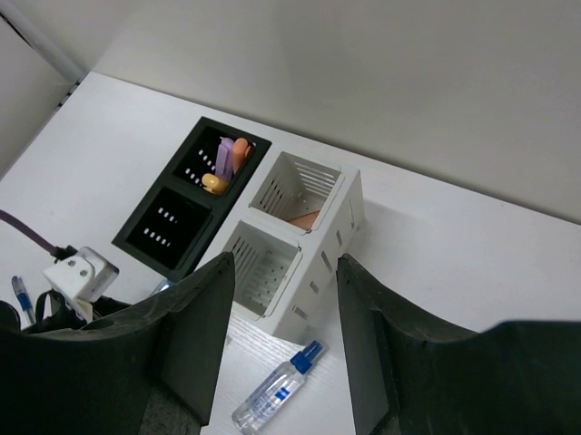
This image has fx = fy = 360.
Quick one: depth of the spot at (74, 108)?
69.7 cm
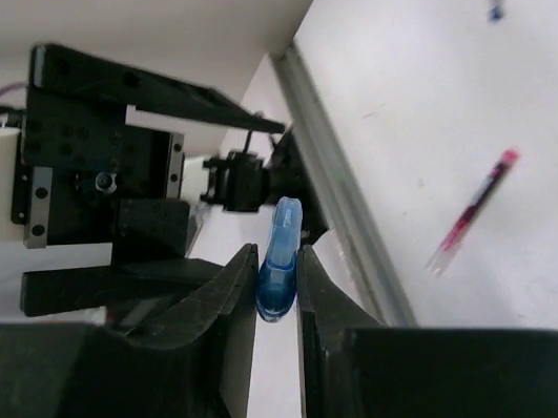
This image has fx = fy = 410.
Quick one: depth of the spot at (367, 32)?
53.5 cm
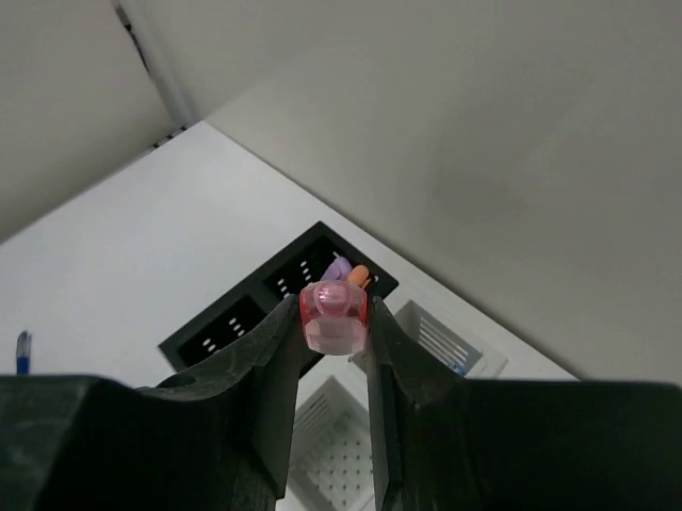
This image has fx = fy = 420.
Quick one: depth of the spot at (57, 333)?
51.9 cm
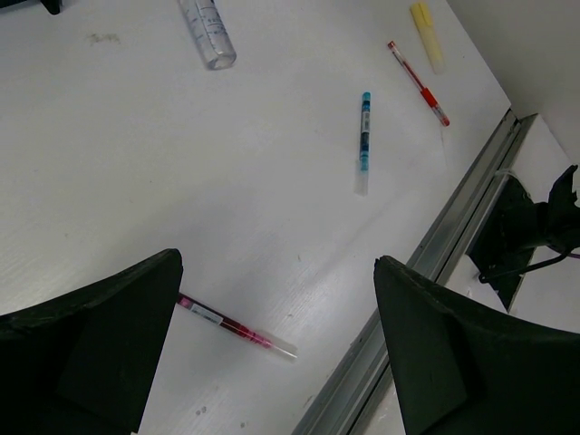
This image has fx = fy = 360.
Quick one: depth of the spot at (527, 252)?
55.1 cm
